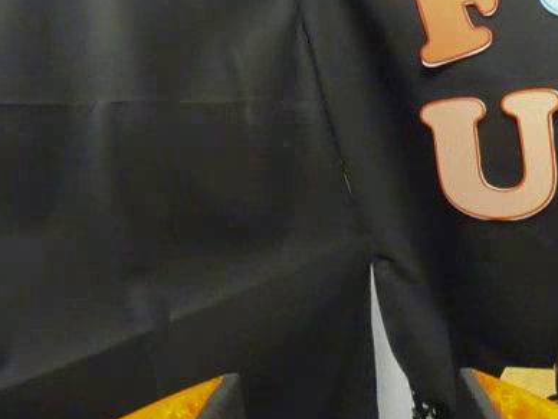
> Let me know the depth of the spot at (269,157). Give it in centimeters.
approximately 95.0 cm
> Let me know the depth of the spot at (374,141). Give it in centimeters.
approximately 110.2 cm
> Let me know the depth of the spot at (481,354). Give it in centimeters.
approximately 107.9 cm
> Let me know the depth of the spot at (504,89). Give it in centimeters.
approximately 85.7 cm
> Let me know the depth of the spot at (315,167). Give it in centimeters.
approximately 107.1 cm
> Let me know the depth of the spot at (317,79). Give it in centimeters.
approximately 116.9 cm
